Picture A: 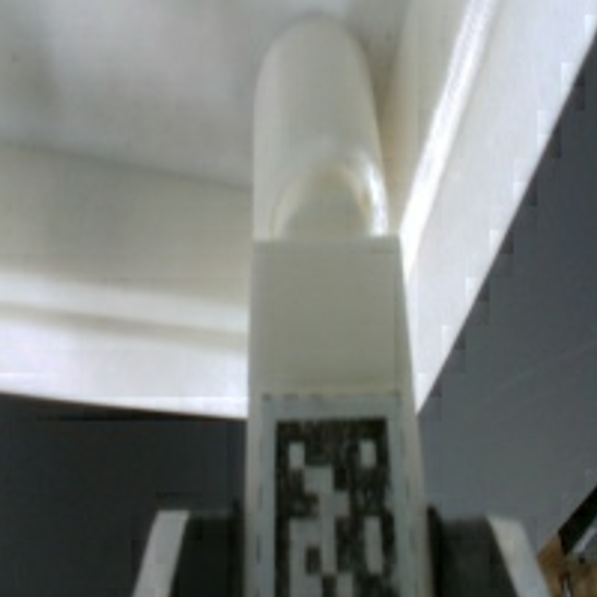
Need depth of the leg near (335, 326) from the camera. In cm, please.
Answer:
7.9
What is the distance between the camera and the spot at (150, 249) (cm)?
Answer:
12.7
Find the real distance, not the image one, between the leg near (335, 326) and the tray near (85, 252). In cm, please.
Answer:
7.5
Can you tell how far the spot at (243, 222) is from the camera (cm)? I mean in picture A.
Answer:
13.7
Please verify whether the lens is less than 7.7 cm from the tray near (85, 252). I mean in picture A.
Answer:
No.
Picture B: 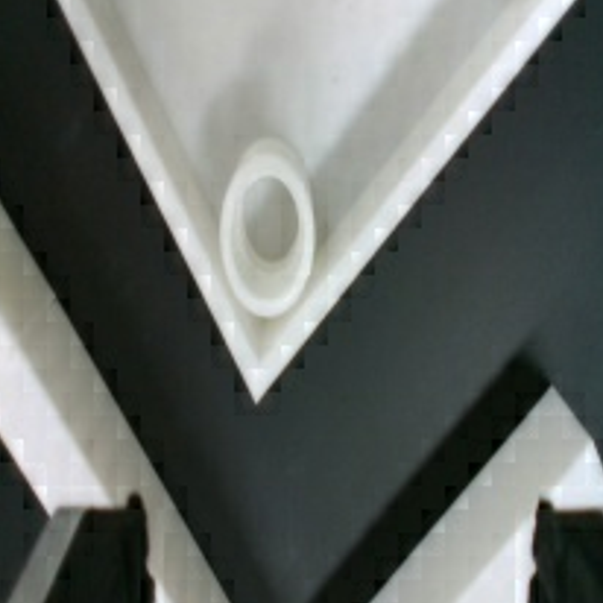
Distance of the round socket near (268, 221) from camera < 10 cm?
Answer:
No.
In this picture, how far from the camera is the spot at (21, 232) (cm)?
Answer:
18.0
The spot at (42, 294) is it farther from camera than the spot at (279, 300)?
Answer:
Yes.
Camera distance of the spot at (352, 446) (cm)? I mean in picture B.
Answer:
20.2
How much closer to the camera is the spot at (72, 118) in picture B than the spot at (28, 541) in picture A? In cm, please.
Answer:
6.9
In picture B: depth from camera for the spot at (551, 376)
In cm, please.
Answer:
19.7
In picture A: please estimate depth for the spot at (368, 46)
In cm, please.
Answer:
12.2
